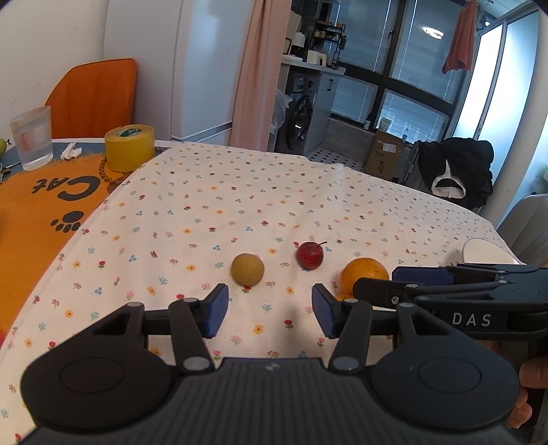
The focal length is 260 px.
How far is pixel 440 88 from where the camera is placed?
1857 millimetres

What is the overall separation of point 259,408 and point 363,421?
0.073 ft

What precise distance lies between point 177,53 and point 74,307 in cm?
80.6

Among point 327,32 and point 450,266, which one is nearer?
point 450,266

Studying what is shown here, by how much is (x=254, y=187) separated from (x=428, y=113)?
266.4 centimetres

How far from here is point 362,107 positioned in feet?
7.861

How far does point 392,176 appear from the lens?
2.222 meters

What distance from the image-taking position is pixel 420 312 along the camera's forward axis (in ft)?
0.268

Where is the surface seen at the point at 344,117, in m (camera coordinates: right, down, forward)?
(0.803, -1.229, 2.531)

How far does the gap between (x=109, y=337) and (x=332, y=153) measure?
280.4 centimetres

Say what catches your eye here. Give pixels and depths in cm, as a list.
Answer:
- brown round fruit [247,269]: 19.9 cm

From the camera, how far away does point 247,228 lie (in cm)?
26.2

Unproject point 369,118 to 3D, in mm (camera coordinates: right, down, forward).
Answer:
(1047, -1183, 2396)

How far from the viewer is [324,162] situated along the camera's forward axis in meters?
2.375

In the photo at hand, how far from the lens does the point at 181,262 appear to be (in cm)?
21.2

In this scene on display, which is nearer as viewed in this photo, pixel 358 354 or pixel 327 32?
pixel 358 354

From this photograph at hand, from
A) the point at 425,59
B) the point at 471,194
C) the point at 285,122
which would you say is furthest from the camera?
the point at 425,59

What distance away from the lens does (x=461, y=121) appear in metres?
1.699
